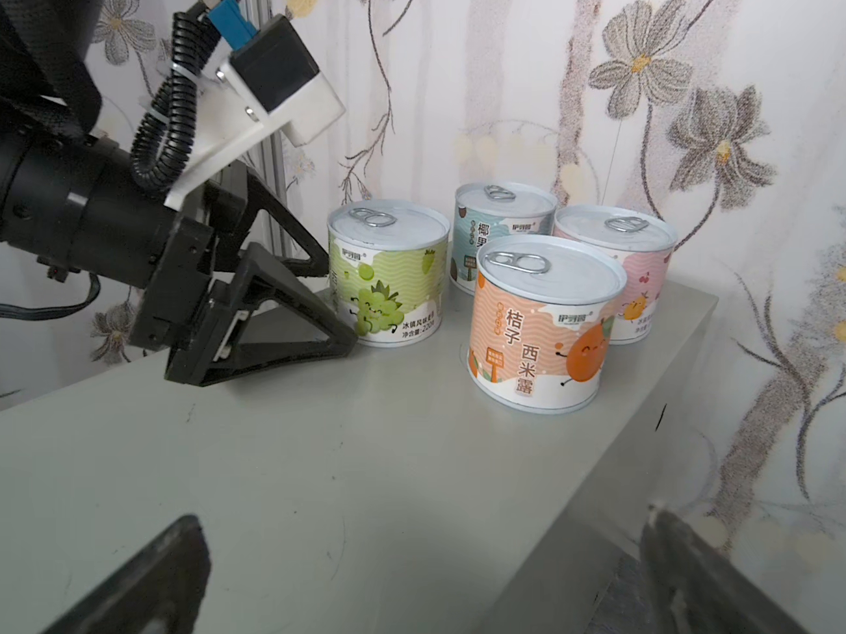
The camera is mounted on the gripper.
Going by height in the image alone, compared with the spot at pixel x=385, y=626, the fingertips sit higher.
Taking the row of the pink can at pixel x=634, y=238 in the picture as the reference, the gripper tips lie below it.
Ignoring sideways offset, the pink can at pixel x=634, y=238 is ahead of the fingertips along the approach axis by 192 mm.
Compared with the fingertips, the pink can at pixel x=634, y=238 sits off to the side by 132 mm right.
